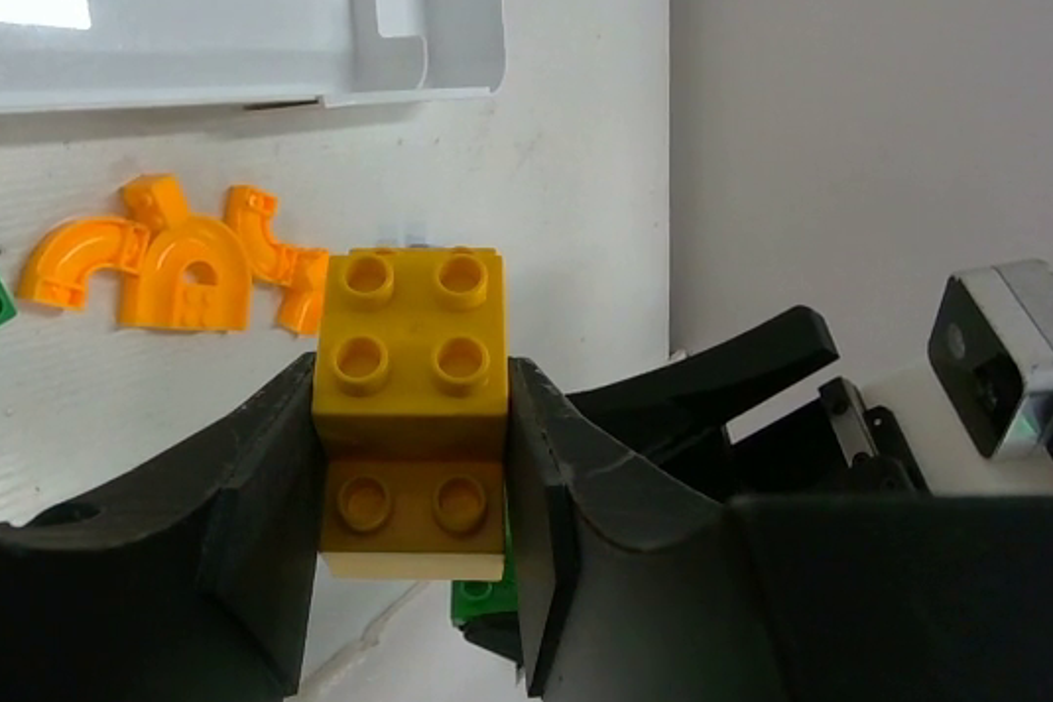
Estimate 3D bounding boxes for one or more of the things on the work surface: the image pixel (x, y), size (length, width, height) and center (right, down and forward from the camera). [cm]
orange curved toy block: [195, 274], [4.8, 4.8, 1.5], [-11.5, -3.1, 25.2] cm

